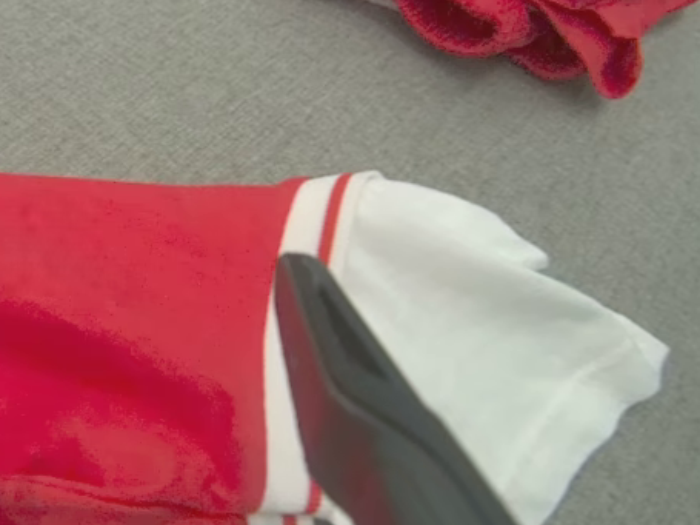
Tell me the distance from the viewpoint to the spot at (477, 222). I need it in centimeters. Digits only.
23.0
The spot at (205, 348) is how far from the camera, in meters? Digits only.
0.177
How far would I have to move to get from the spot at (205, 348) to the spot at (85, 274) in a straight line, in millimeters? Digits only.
34
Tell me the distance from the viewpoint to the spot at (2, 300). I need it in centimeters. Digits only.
15.9
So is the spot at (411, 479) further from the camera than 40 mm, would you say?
yes
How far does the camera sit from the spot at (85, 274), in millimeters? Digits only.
174
